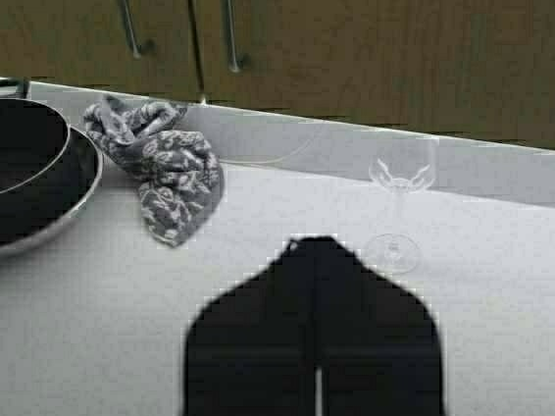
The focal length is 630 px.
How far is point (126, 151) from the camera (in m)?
0.804
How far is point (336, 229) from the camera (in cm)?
81.9
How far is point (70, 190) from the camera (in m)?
0.746
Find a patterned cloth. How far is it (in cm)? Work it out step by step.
Location: (173, 162)
Endpoints: (127, 106), (201, 221)
Apparent size = sqrt((201 - 127)^2 + (221 - 106)^2) = 137 px
Physical size ≈ 17.7 cm
Depth = focal length * physical size / apparent size = 630 * 17.7 / 137 = 81.4 cm
